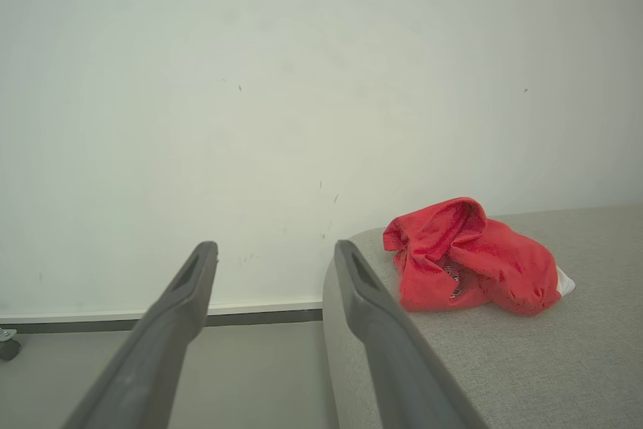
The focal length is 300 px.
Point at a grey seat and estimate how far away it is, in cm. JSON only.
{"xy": [562, 372], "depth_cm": 23.2}
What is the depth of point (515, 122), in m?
0.578
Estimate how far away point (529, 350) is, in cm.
25.6
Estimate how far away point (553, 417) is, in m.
0.206
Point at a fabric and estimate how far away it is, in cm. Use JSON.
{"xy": [470, 265], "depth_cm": 28.6}
